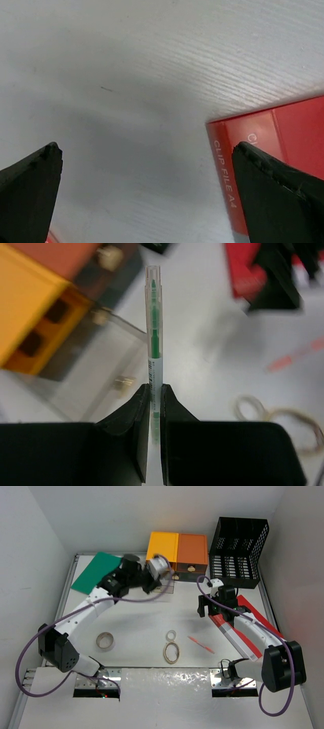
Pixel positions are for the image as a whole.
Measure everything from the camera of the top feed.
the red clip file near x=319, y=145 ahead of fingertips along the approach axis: 1.4 in
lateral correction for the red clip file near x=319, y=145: Right
